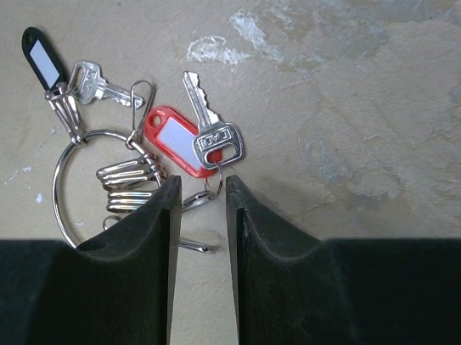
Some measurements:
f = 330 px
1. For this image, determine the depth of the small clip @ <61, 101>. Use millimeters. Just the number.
206
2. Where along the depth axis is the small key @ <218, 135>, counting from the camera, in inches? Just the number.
6.7
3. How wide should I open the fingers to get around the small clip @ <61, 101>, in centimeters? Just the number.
1.2
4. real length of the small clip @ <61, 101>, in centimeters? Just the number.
3.5
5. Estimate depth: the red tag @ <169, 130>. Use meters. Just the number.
0.180
